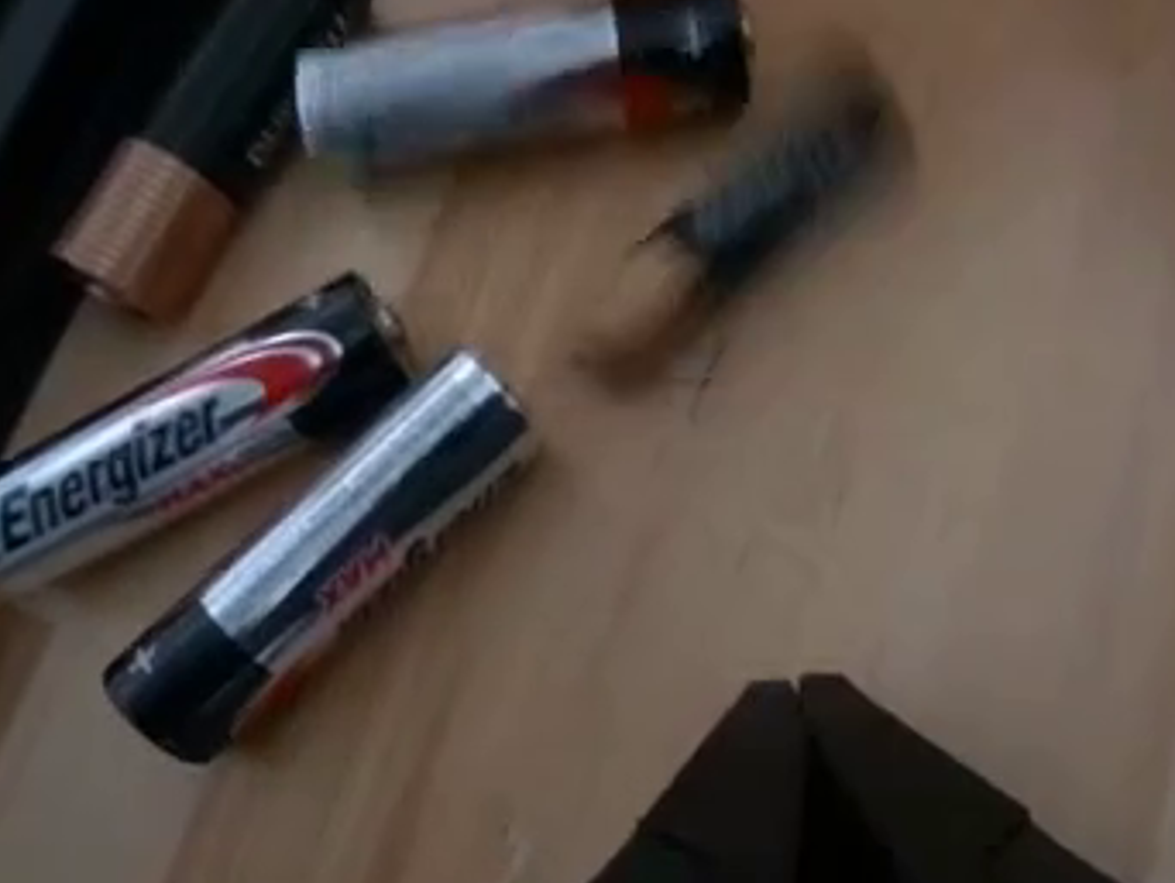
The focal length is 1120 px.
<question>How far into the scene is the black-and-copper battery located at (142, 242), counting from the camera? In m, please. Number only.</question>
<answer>0.119</answer>
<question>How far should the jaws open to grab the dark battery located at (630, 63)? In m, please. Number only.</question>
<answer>0.012</answer>
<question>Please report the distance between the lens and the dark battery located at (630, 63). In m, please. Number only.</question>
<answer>0.114</answer>
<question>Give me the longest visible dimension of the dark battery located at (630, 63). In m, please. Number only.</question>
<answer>0.049</answer>
